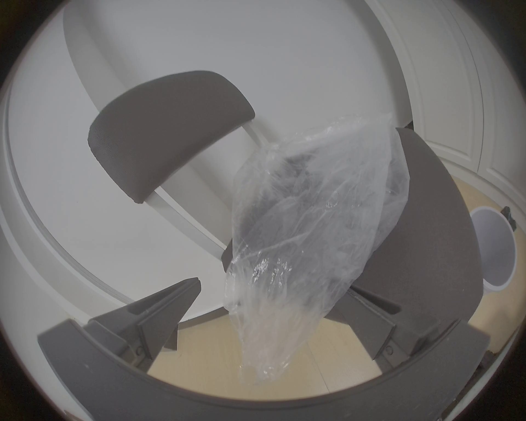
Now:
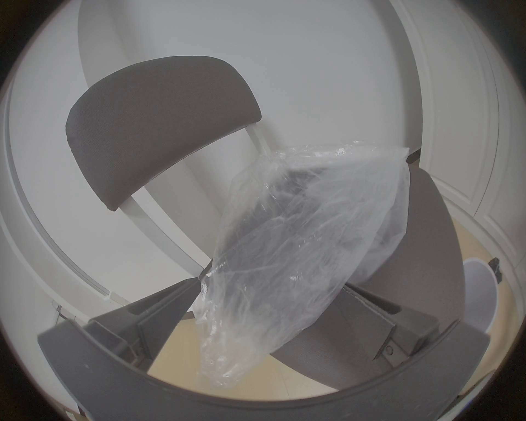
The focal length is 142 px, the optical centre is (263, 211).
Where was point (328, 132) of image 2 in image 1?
[319, 118]
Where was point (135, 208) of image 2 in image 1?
[159, 200]
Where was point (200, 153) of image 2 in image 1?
[204, 157]
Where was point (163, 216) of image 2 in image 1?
[182, 212]
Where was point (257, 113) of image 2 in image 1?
[250, 111]
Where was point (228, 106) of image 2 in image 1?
[224, 109]
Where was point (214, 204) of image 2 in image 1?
[224, 203]
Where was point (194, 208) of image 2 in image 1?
[207, 206]
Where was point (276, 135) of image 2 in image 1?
[271, 130]
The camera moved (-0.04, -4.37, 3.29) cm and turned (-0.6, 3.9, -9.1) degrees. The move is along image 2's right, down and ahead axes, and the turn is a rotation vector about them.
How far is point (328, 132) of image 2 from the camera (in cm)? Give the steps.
Same point in image 1: (319, 118)
Lens distortion: too large to triangulate
Depth by eye ≈ 52.6 cm
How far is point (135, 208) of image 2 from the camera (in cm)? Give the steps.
Same point in image 1: (159, 200)
Lens distortion: too large to triangulate
Depth by eye ≈ 16.2 cm
